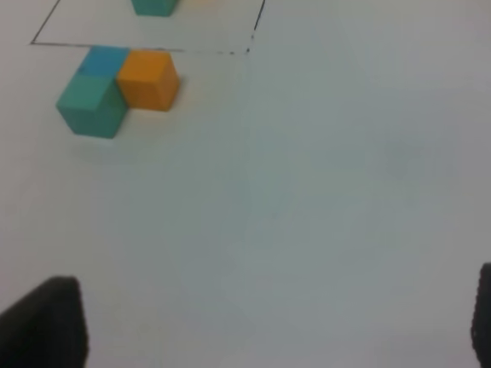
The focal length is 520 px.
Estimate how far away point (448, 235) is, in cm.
38.1
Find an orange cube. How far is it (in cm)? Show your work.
Position in the image: (148, 82)
Edges: (117, 76), (179, 83)
Apparent size = √((179 - 117)² + (83 - 76)²) = 62 px
Physical size ≈ 5.8 cm
Depth = focal length × physical size / apparent size = 520 × 5.8 / 62 = 48.6 cm
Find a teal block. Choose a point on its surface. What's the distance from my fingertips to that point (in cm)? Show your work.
Where the fingertips would meet: pixel (268, 293), depth ≈ 12.0 cm
Teal block: pixel (91, 104), depth ≈ 43.8 cm
Ahead = object depth - fingertip depth = 43.8 - 12.0 = 31.8 cm
Right of the fingertips ≈ -14.2 cm
Down from the fingertips ≈ -8.0 cm
Total distance = √(ahead² + right² + down²) = √(31.8² + (-14.2)² + (-8.0)²) = 35.7 cm
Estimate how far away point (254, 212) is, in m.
0.406
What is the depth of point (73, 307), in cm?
11.3
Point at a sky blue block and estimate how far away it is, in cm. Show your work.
Position in the image: (103, 61)
Edges: (83, 59), (123, 62)
Apparent size = √((123 - 83)² + (62 - 59)²) = 40 px
Physical size ≈ 3.8 cm
Depth = focal length × physical size / apparent size = 520 × 3.8 / 40 = 49.4 cm
